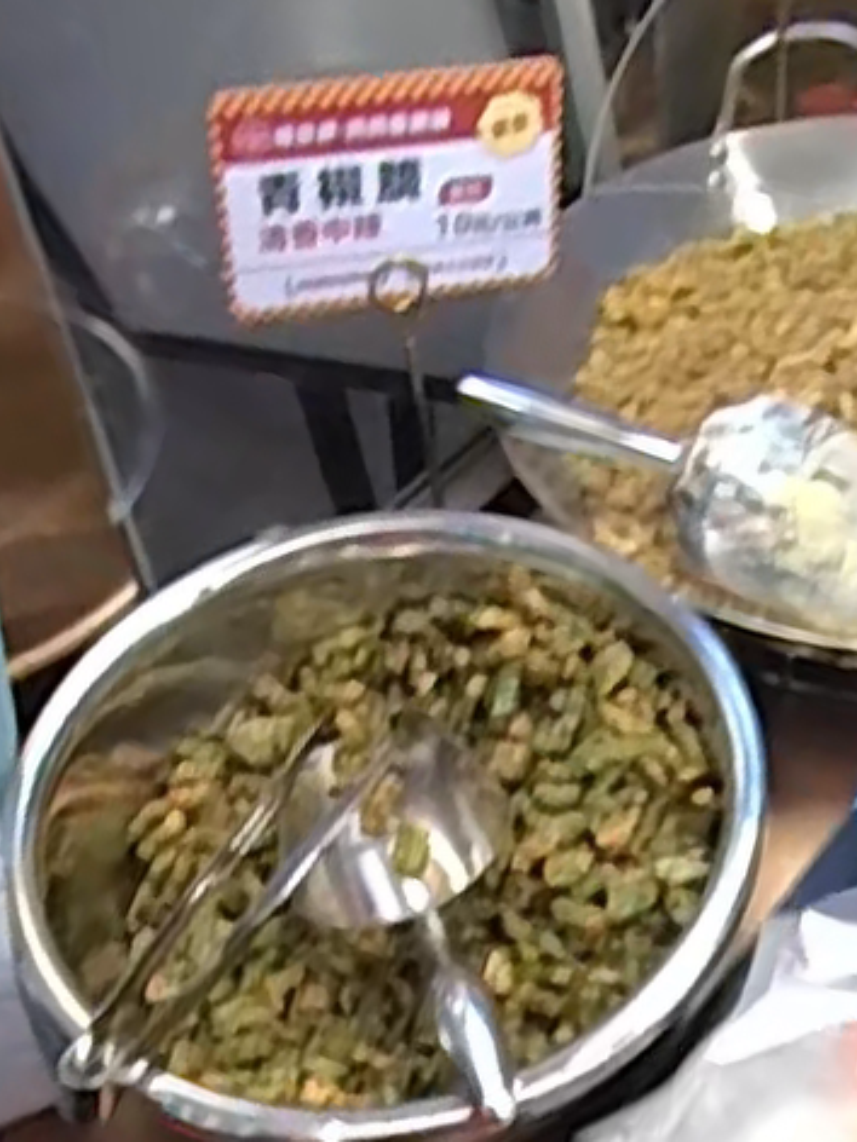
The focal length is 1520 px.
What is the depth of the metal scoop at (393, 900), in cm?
58.9
